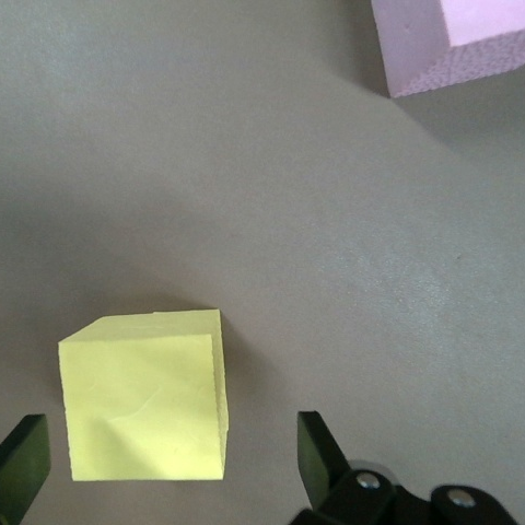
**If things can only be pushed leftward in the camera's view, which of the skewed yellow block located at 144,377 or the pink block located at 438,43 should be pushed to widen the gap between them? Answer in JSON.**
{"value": "the skewed yellow block"}

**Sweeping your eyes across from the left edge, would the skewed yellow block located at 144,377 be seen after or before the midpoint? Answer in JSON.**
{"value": "before"}

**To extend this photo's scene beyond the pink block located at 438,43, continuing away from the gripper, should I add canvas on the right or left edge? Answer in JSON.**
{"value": "right"}

